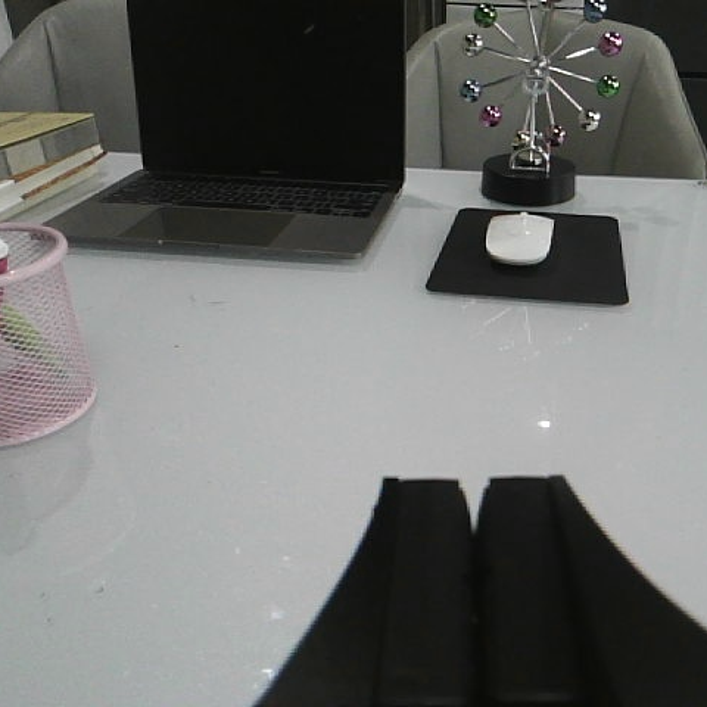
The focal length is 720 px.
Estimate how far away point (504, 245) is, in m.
0.622
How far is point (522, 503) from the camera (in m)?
0.107
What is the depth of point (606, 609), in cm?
7.8
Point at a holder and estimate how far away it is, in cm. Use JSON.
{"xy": [46, 389], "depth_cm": 40.3}
